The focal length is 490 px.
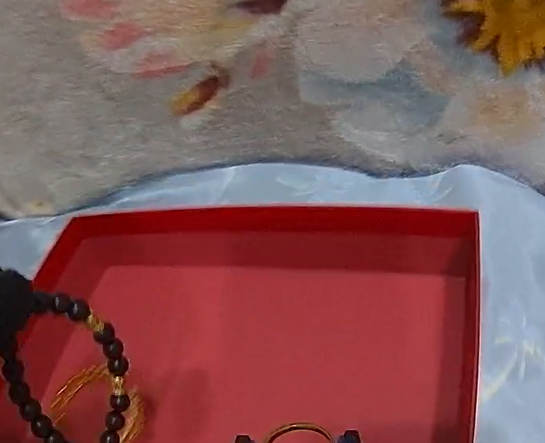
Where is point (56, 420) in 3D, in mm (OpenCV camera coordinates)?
(-126, 107, 243)

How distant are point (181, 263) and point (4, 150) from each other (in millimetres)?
237

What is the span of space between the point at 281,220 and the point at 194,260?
7.2 cm

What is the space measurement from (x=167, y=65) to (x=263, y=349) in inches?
7.48

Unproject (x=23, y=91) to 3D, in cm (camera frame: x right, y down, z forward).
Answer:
(-19.6, -11.3, 34.5)

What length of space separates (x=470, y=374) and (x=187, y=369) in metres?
0.14

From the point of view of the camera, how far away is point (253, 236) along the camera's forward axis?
0.27 meters

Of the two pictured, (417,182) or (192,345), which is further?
(417,182)

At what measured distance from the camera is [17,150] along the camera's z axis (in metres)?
0.40

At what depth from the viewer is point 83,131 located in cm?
37.2

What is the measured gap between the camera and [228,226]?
265mm

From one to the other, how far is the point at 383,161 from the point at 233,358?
16.6 cm

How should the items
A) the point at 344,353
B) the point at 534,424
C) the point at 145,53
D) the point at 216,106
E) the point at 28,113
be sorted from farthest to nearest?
the point at 28,113 > the point at 216,106 > the point at 145,53 > the point at 344,353 > the point at 534,424

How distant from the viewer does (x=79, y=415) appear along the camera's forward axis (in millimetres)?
241

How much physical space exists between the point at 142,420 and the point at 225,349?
58 millimetres

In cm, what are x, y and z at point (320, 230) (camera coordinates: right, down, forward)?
(2.4, 0.5, 24.9)

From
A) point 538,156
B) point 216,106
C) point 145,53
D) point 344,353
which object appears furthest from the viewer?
point 216,106

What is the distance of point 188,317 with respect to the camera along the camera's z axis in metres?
0.27

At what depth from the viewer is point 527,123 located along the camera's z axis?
259 mm

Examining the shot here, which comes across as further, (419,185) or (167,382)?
(419,185)

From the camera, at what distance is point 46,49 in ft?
1.02

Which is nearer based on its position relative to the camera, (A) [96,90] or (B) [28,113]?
(A) [96,90]

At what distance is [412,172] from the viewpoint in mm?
318
